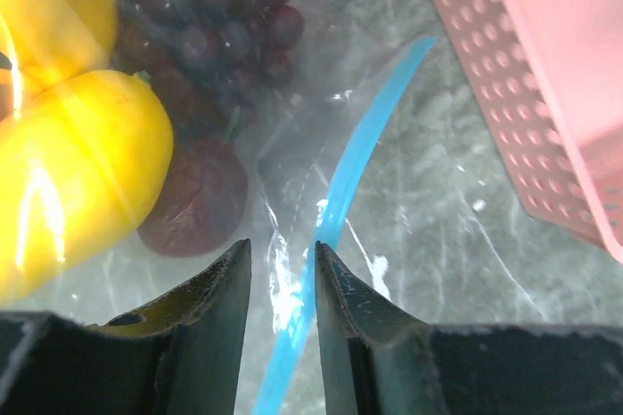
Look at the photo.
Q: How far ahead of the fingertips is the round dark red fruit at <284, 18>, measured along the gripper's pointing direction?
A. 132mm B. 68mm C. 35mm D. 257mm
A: A. 132mm
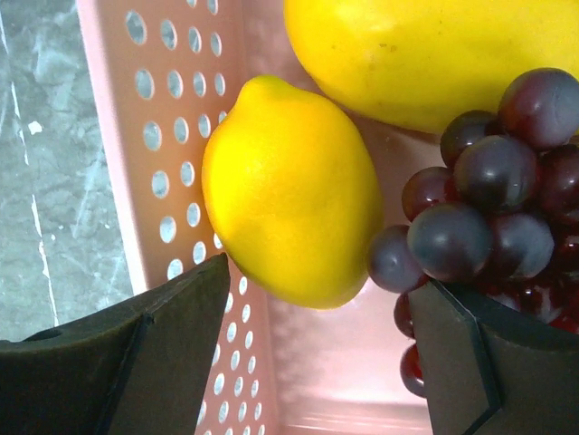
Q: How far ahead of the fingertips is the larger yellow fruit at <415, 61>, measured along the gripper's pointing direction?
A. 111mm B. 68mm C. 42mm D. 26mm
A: D. 26mm
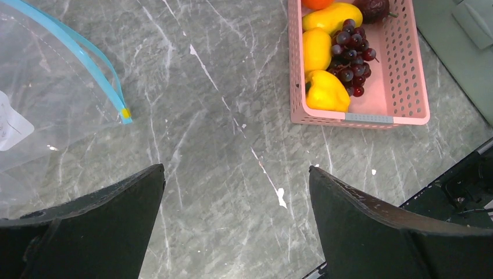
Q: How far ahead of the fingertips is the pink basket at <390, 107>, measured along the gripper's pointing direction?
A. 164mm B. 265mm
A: B. 265mm
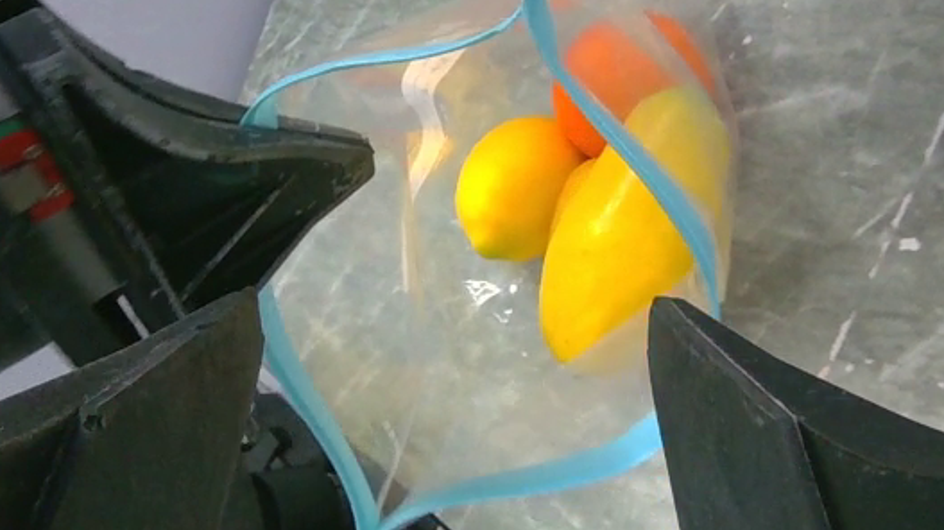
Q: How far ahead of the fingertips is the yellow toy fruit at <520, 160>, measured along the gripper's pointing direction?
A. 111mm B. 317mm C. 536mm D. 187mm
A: D. 187mm
